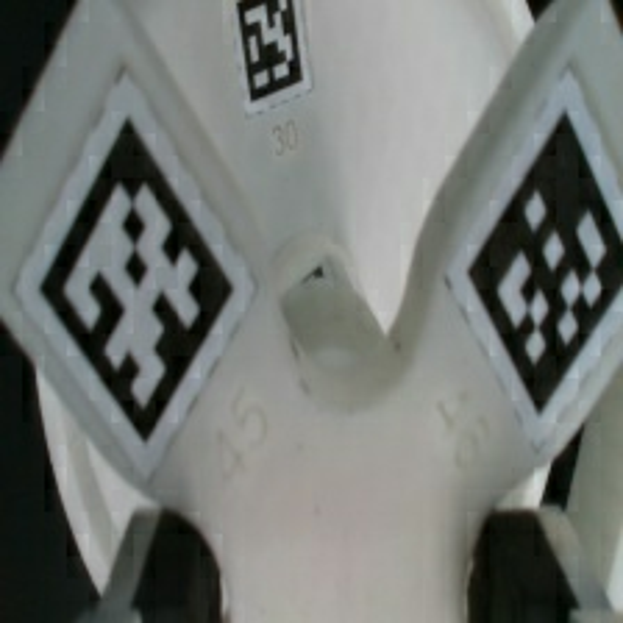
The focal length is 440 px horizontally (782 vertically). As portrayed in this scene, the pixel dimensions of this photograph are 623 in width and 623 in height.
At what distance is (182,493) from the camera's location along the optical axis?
0.071 metres

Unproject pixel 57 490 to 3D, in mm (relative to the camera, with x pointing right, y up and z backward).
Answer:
(-109, -44, -186)

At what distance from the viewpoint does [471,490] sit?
0.074m

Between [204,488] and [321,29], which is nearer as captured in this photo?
[204,488]

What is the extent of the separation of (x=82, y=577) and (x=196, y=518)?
0.150 metres

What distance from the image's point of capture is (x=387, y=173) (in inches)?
6.82

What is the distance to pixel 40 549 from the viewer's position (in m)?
0.188

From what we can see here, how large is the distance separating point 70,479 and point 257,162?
104mm

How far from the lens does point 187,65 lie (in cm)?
16.3

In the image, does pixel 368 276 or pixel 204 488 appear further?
pixel 368 276

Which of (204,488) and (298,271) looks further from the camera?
(298,271)

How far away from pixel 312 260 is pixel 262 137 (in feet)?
0.109

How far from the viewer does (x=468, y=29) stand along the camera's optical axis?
0.547 ft

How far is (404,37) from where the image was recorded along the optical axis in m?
0.166

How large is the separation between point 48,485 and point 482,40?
7.95 inches

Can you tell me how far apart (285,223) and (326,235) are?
1.7 centimetres

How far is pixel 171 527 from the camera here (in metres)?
0.074

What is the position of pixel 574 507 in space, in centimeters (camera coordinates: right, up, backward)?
(11.6, -5.1, -19.9)

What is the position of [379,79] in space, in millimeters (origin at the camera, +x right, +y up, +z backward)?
(24, 49, -168)

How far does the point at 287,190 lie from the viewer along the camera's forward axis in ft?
0.564

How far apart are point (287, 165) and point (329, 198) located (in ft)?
0.059
